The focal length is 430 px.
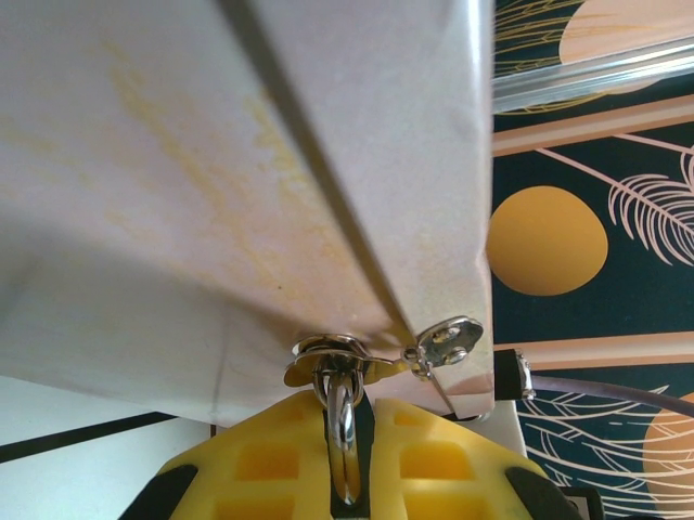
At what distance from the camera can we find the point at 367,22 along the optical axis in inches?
1.27

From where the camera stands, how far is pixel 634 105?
66.4 cm

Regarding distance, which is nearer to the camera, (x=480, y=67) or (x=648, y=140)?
(x=480, y=67)

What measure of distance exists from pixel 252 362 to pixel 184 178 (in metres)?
0.058

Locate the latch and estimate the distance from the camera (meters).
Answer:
(325, 355), 0.079 meters

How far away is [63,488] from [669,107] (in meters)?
0.839

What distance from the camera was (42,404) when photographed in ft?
0.362

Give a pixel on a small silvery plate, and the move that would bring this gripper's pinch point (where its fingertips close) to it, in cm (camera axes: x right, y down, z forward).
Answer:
(449, 338), offset (1.7, -2.1, -1.7)

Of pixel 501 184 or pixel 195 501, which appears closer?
pixel 195 501

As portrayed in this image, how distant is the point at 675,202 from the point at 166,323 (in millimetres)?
763

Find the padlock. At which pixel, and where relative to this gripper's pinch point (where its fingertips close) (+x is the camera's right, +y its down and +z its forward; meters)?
[342, 428], offset (-0.002, -0.007, -0.023)

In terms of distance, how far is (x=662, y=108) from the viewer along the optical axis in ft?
2.141

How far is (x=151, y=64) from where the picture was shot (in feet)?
0.112

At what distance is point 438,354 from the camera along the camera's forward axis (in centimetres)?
8.3

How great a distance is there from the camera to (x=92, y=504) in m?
0.121

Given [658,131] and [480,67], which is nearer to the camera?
[480,67]

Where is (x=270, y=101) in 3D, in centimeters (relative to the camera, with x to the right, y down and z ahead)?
(-0.6, -1.4, 3.7)

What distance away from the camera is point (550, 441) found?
0.620 metres

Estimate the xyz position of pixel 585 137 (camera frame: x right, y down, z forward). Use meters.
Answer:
(0.384, -0.200, 0.679)

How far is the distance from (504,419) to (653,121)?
674mm
